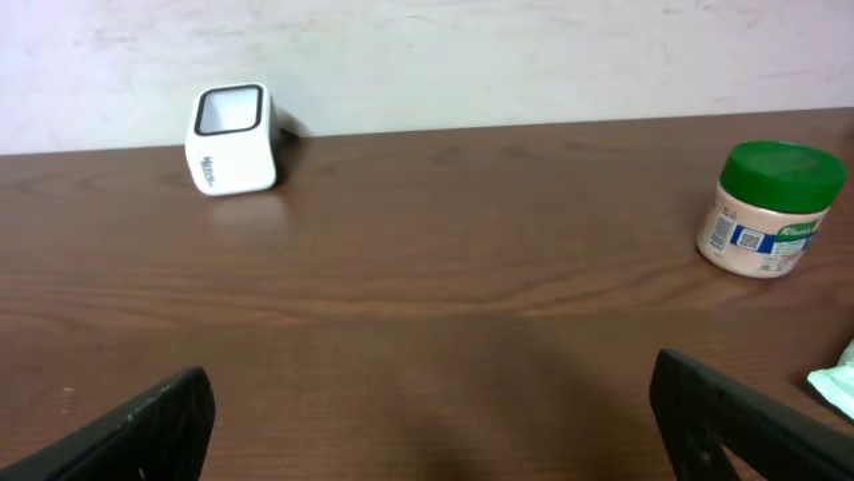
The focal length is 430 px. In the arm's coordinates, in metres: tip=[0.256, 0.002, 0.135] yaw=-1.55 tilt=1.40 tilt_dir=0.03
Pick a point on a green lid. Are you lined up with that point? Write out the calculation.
Green lid: pixel (781, 175)
Going straight down, the gripper lands: below the picture
Offset right in the picture ≈ 0.232 m
Offset up in the picture ≈ 0.201 m
Picture right, in the arm's axes = (cos(yaw), sin(yaw)) = (cos(-1.55), sin(-1.55)) = (0.021, -1.000)
Picture up, in the arm's axes = (-sin(yaw), cos(yaw)) = (1.000, 0.021)
Move = offset right × picture right + offset up × picture up = 0.232 × (0.021, -1.000) + 0.201 × (1.000, 0.021) = (0.206, -0.228) m
New position = tip + move = (0.256, 0.002) + (0.206, -0.228) = (0.462, -0.226) m
Length of the move = √(0.206² + (-0.228)²) = 0.307 m
Lined up (within 0.02 m)? 0.307 ≥ 0.02, so no
